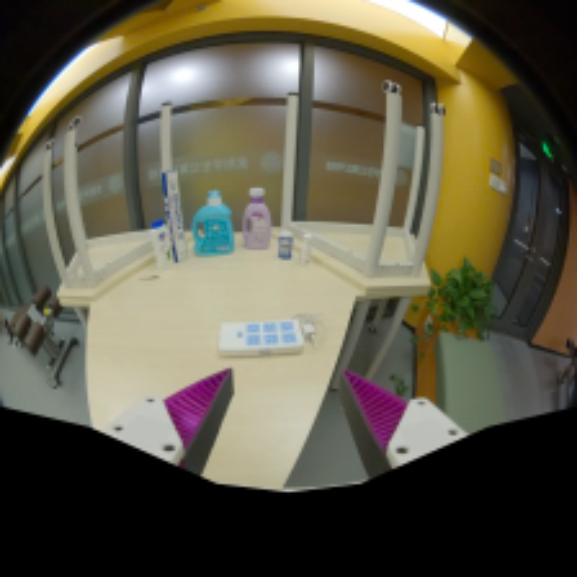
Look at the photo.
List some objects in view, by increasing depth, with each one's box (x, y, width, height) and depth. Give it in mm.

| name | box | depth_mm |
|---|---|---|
| white power strip | [219, 319, 85, 36] | 538 |
| blue and white box | [162, 170, 26, 93] | 716 |
| small white bottle | [149, 219, 26, 51] | 757 |
| blue detergent bottle | [191, 191, 43, 64] | 878 |
| small white bottle | [278, 229, 16, 31] | 894 |
| purple detergent bottle | [242, 188, 28, 62] | 928 |
| green potted plant | [412, 258, 83, 85] | 948 |

